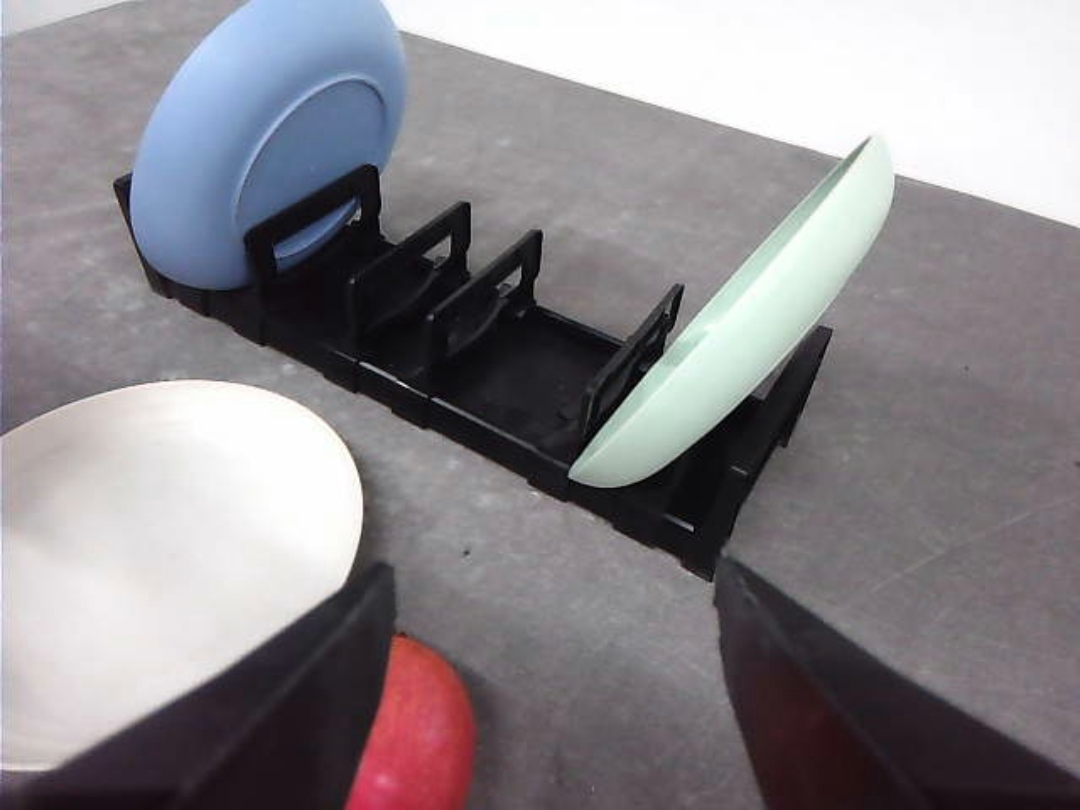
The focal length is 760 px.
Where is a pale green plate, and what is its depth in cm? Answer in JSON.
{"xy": [766, 307], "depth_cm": 25.9}
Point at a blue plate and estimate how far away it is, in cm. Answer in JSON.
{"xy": [287, 100], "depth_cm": 37.5}
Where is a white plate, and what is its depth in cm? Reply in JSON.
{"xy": [181, 515], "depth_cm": 37.6}
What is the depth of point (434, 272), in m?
0.480
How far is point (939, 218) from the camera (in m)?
0.623
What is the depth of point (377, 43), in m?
0.420
